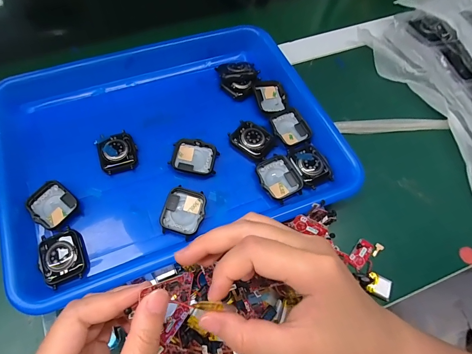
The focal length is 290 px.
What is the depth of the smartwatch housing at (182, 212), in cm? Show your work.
Opposite edges: (200, 192), (186, 240)
Real size ≈ 4.7 cm
Size in the image = √((200 − 186)² + (240 − 192)²) = 50 px
Depth = focal length × real size / size in the image = 290 × 4.7 / 50 = 27.3 cm
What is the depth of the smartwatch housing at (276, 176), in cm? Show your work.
Opposite edges: (266, 159), (289, 196)
Real size ≈ 4.4 cm
Size in the image = √((289 − 266)² + (196 − 159)²) = 44 px
Depth = focal length × real size / size in the image = 290 × 4.4 / 44 = 29.0 cm
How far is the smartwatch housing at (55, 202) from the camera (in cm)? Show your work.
Opposite edges: (34, 221), (69, 190)
Real size ≈ 4.3 cm
Size in the image = √((69 − 34)² + (221 − 190)²) = 47 px
Depth = focal length × real size / size in the image = 290 × 4.3 / 47 = 26.5 cm
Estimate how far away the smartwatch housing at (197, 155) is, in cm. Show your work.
Opposite edges: (174, 144), (218, 155)
Real size ≈ 4.7 cm
Size in the image = √((218 − 174)² + (155 − 144)²) = 45 px
Depth = focal length × real size / size in the image = 290 × 4.7 / 45 = 30.3 cm
